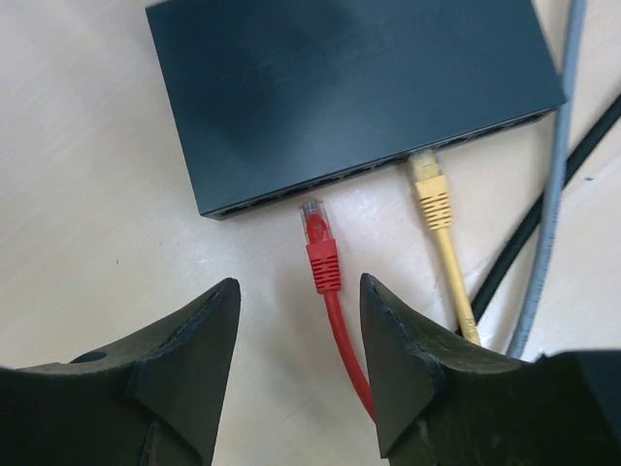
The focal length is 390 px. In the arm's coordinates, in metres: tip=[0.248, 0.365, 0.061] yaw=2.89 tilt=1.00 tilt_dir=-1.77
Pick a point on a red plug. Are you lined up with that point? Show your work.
Red plug: pixel (319, 244)
Where the gripper would land if lowered vertically: (307, 284)
Gap right in the image: about 0.007 m
Gap up in the image: about 0.018 m
Image right, in the arm's axes = (cos(yaw), sin(yaw)) = (cos(2.89), sin(2.89)) = (-0.969, 0.249)
Image up, in the arm's axes = (-sin(yaw), cos(yaw)) = (-0.249, -0.969)
Move = gap right * image right + gap up * image up = 0.007 * (-0.969, 0.249) + 0.018 * (-0.249, -0.969) = (-0.011, -0.016) m
New position = tip + move = (0.248, 0.365) + (-0.011, -0.016) = (0.237, 0.349) m
Length of the move = sqrt((-0.011)^2 + (-0.016)^2) = 0.019 m
Lined up (within 0.02 m)? 0.019 < 0.02, so yes
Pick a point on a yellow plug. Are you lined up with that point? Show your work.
Yellow plug: pixel (427, 179)
Where the gripper would land if lowered vertically: (307, 284)
Gap right in the image: about 0.055 m
Gap up in the image: about 0.046 m
Image right, in the arm's axes = (cos(yaw), sin(yaw)) = (cos(2.89), sin(2.89)) = (-0.969, 0.249)
Image up, in the arm's axes = (-sin(yaw), cos(yaw)) = (-0.249, -0.969)
Move = gap right * image right + gap up * image up = 0.055 * (-0.969, 0.249) + 0.046 * (-0.249, -0.969) = (-0.065, -0.031) m
New position = tip + move = (0.248, 0.365) + (-0.065, -0.031) = (0.183, 0.334) m
Length of the move = sqrt((-0.065)^2 + (-0.031)^2) = 0.072 m
Lined up (within 0.02 m)? 0.072 >= 0.02, so no
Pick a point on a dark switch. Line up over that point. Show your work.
Dark switch: pixel (349, 87)
Where the gripper would land if lowered vertically: (307, 284)
Gap right in the image: about 0.021 m
Gap up in the image: about 0.083 m
Image right, in the arm's axes = (cos(yaw), sin(yaw)) = (cos(2.89), sin(2.89)) = (-0.969, 0.249)
Image up, in the arm's axes = (-sin(yaw), cos(yaw)) = (-0.249, -0.969)
Move = gap right * image right + gap up * image up = 0.021 * (-0.969, 0.249) + 0.083 * (-0.249, -0.969) = (-0.041, -0.075) m
New position = tip + move = (0.248, 0.365) + (-0.041, -0.075) = (0.207, 0.290) m
Length of the move = sqrt((-0.041)^2 + (-0.075)^2) = 0.085 m
Lined up before moving (within 0.02 m)? 0.085 >= 0.02, so no
